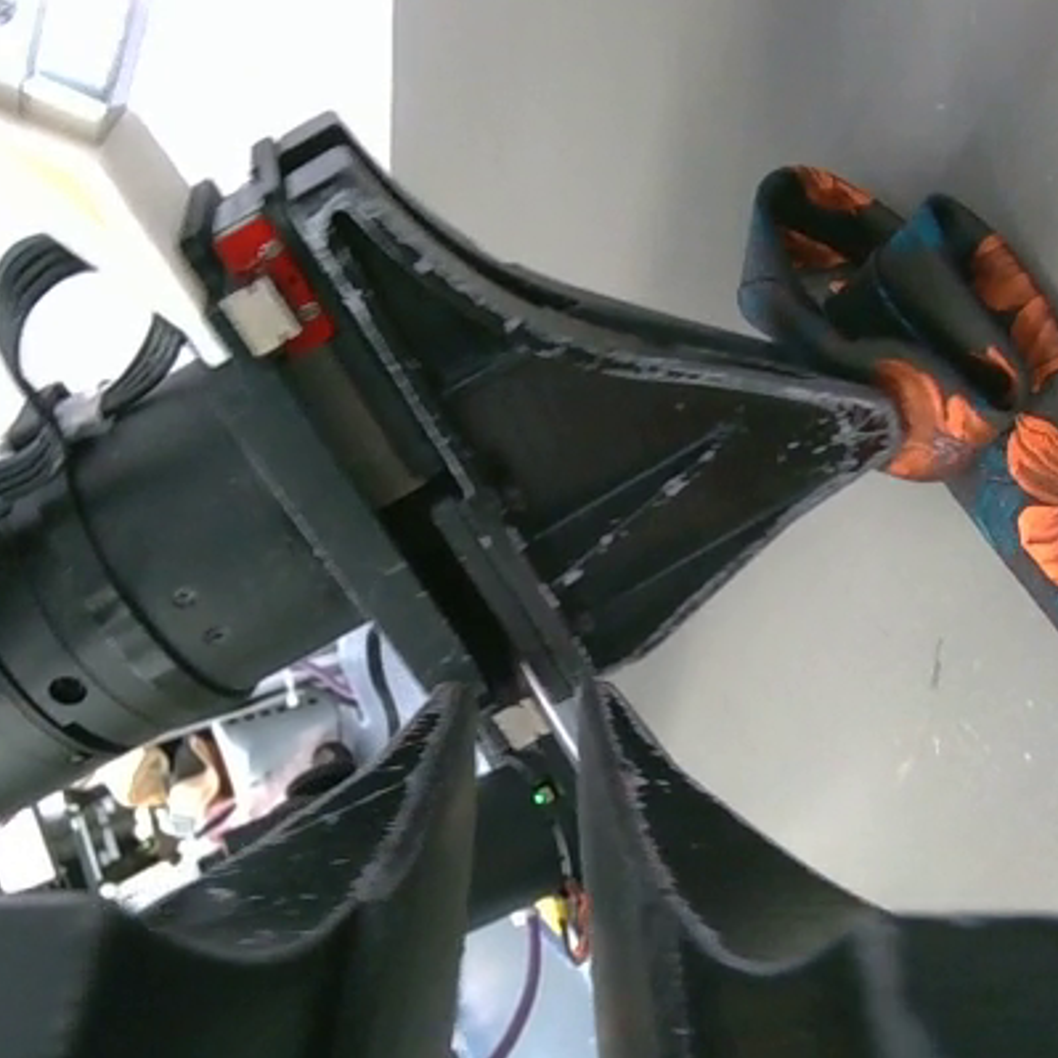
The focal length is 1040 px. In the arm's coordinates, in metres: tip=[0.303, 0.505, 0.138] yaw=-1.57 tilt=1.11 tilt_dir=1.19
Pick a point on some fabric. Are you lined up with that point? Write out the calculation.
Fabric: at (918, 308)
Going straight down, the gripper lands at: (1030, 533)
Gap right in the picture ≈ -0.031 m
Gap up in the picture ≈ 0.035 m
Picture right, in the arm's axes = (cos(yaw), sin(yaw)) = (cos(-1.57), sin(-1.57)) = (0.001, -1.000)
Picture up, in the arm's axes = (-sin(yaw), cos(yaw)) = (1.000, 0.001)
Move = gap right × picture right + gap up × picture up = -0.031 × (0.001, -1.000) + 0.035 × (1.000, 0.001) = (0.035, 0.031) m
Target = tip + move = (0.303, 0.505) + (0.035, 0.031) = (0.338, 0.536) m
Distance to move = √(0.035² + 0.031²) = 0.047 m
Lined up (within 0.02 m)? 0.047 ≥ 0.02, so no
